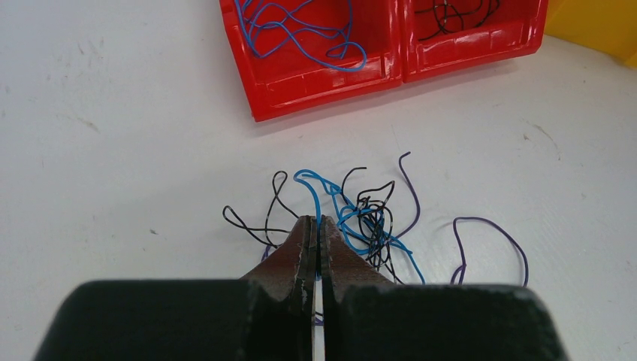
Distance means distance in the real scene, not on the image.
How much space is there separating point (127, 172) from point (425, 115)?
25.3cm

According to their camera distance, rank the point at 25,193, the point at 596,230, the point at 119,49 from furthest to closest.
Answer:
the point at 119,49
the point at 25,193
the point at 596,230

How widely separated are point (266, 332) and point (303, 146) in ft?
0.762

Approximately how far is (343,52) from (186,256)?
22.1 cm

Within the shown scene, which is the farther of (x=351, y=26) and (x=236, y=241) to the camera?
(x=351, y=26)

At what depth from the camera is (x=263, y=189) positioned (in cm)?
25.5

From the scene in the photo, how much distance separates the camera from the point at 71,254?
0.790 ft

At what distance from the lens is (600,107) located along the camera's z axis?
0.891ft

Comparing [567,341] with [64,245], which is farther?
[64,245]

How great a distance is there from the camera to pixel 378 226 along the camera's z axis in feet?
0.790

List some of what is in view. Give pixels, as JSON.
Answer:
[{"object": "loose purple cable", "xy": [513, 241]}, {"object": "blue cable", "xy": [314, 194]}]

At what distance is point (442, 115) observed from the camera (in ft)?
0.902

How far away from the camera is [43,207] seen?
0.255 meters

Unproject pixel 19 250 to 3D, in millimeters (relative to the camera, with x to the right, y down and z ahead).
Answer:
(-227, 48, 243)

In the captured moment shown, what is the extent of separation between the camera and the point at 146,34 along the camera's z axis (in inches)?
12.56

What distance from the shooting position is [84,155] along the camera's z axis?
27.1 centimetres

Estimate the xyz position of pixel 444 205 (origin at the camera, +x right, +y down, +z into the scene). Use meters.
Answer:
(0.096, 0.015, 0.246)

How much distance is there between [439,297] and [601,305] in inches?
10.58
